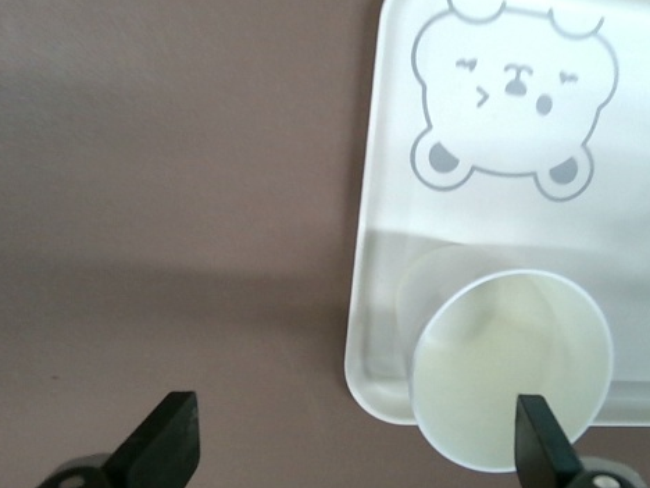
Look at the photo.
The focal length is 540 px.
[request] Cropping away the half of the image without the cup, which half would be kept, left or right?
Options: left | right
[reply] right
[request] Which side should I shove the cup from, left or right, so it slides out of the frame across the closer side edge?
Options: right | left
[reply] left
